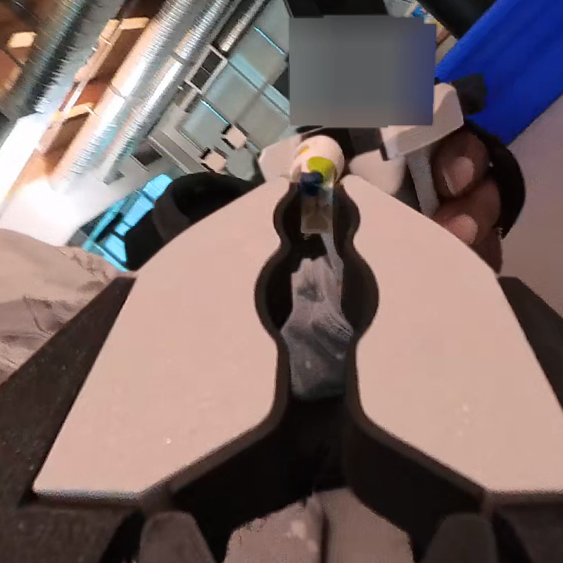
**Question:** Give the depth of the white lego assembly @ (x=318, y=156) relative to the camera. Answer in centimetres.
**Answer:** 13.6 centimetres

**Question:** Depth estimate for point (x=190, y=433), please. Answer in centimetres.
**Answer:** 7.3 centimetres

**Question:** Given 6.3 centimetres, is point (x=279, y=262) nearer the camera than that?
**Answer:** No

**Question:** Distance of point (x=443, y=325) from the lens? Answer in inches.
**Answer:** 3.4 inches

